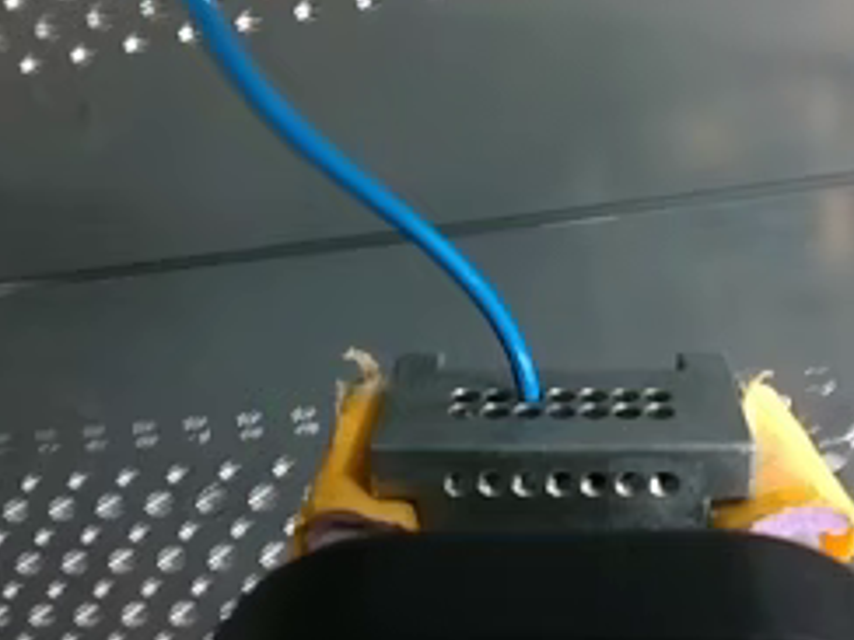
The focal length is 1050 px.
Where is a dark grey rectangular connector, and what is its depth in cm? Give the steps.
Position in the image: (614, 456)
Opposite edges: (372, 445), (750, 440)
Span in the image = √((750 − 372)² + (445 − 440)²) = 378 px
Actual span ≈ 4.0 cm
Depth = focal length × actual span ÷ span in the image = 1050 × 4.0 ÷ 378 = 11.1 cm
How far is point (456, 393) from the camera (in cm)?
11.9
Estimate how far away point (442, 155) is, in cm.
30.6
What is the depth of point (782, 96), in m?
0.28
